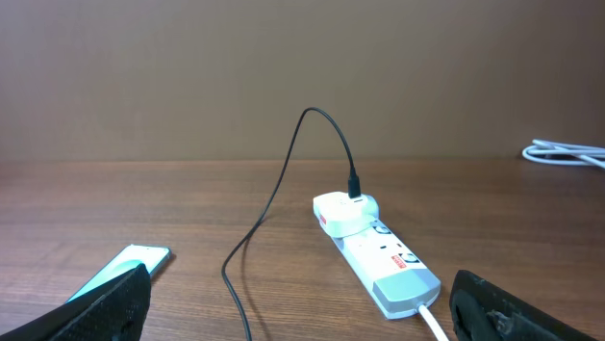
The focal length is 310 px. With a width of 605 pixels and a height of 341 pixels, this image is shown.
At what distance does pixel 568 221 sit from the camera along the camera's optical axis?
407mm

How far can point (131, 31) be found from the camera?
1.923 feet

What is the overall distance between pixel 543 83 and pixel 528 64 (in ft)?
0.151

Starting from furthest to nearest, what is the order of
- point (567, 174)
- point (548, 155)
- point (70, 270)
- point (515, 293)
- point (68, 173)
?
1. point (68, 173)
2. point (548, 155)
3. point (567, 174)
4. point (70, 270)
5. point (515, 293)

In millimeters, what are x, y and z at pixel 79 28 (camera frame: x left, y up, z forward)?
(433, 275, 596)

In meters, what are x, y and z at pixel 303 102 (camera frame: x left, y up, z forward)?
(-0.002, 0.131, 0.606)

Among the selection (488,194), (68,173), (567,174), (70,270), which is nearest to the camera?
(70,270)

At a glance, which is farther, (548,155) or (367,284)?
(548,155)

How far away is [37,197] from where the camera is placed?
57.7 cm

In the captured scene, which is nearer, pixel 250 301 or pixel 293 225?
pixel 250 301

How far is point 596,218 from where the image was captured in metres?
0.409

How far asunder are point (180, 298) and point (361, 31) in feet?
1.595

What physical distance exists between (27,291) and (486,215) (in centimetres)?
58.5

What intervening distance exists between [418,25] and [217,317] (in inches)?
20.59

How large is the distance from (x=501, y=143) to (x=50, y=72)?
92.3cm

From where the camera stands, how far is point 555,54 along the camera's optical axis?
51.3cm

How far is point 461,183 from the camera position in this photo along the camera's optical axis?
20.31 inches

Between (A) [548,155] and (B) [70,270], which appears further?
(A) [548,155]

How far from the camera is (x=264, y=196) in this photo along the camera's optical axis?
0.521m

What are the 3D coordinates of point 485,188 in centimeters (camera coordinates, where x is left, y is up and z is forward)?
(-29.2, -2.8, 49.8)

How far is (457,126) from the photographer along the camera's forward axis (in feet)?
1.929

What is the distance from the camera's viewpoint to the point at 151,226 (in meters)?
0.463

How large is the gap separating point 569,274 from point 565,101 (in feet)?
1.188
